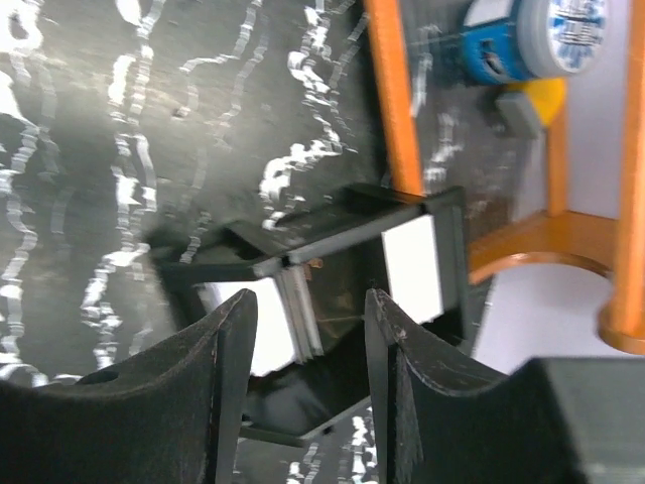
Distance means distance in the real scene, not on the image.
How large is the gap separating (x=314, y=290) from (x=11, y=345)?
17.7 cm

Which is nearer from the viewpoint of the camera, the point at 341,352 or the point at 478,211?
the point at 341,352

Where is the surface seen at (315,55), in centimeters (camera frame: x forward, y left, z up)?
(28.3, 0.4, 12.0)

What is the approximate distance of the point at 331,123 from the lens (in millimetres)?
299

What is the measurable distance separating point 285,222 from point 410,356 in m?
0.22

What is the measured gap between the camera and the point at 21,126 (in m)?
0.22

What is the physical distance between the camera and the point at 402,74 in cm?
29.1

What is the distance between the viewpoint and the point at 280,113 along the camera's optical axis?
281mm

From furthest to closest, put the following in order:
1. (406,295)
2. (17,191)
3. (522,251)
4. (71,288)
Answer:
(522,251), (406,295), (71,288), (17,191)

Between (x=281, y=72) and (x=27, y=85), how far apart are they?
0.447 feet

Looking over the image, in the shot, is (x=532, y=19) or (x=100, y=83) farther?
(x=532, y=19)

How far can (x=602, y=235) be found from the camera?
35.6 centimetres

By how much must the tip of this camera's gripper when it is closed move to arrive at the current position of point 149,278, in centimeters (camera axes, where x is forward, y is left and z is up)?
(11.7, 10.0, -0.3)

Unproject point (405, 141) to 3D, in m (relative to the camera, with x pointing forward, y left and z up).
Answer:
(0.302, -0.058, 0.069)

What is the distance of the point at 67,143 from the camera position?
0.754 feet

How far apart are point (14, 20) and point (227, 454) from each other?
0.22 metres

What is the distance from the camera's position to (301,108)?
0.29 meters

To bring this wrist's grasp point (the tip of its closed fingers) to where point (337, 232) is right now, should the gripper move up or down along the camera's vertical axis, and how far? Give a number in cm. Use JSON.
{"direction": "up", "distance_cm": 2.4}

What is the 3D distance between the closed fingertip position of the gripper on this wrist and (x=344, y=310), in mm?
173

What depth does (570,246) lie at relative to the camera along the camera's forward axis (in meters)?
0.35

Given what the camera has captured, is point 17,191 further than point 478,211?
No

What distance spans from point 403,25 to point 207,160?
16.7cm

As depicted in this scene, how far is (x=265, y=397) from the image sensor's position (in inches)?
11.02

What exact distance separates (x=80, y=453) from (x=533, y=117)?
1.201ft

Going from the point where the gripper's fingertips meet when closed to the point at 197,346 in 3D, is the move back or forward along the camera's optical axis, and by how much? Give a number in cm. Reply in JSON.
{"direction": "back", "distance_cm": 5.7}

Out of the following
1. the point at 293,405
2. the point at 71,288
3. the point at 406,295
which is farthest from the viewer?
the point at 406,295

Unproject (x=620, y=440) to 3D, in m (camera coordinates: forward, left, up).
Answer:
(0.029, -0.021, -0.014)
